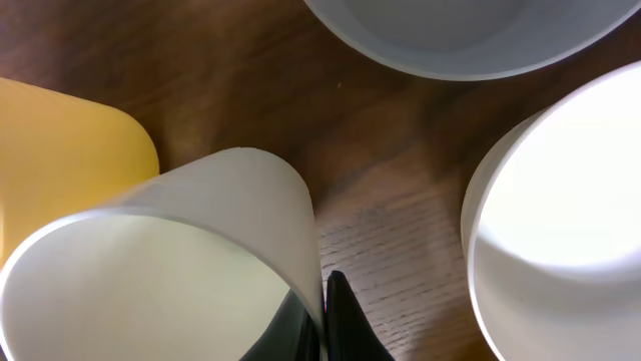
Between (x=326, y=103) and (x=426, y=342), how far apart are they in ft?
0.406

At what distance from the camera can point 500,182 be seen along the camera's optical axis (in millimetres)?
139

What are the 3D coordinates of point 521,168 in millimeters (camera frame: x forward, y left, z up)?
(137, -87, 4)

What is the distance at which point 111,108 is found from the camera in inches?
5.48

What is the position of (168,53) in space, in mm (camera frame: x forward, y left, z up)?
(150, 69, 58)

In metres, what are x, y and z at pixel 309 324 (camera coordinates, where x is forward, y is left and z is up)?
(0.072, 0.002, -0.032)

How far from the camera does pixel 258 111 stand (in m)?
0.149

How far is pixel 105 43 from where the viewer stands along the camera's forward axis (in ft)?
0.501

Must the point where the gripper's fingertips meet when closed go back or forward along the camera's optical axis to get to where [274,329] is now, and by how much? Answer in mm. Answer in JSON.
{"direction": "back", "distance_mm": 28}

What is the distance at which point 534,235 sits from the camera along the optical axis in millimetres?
142

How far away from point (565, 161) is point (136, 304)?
7.00 inches

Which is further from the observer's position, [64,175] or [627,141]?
[627,141]

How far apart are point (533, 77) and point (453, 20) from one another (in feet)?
0.133

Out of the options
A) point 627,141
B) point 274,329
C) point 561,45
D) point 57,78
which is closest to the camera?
point 274,329

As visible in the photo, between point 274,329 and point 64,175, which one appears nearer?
point 274,329

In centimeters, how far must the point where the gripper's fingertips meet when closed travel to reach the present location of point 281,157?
7.4

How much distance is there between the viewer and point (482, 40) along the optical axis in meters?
0.128

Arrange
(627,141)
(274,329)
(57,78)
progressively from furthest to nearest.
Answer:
1. (57,78)
2. (627,141)
3. (274,329)

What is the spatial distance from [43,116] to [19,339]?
61mm

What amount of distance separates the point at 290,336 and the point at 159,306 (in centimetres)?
8.1

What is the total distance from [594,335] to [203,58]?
0.676 feet

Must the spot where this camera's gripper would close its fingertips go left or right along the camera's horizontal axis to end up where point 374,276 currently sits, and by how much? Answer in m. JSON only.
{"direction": "right", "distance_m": 0.027}

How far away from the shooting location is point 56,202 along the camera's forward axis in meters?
0.094

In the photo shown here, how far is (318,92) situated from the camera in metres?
0.144

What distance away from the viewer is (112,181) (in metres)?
0.118

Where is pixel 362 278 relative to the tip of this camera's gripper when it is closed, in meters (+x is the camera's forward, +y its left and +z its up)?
(0.061, -0.022, -0.013)
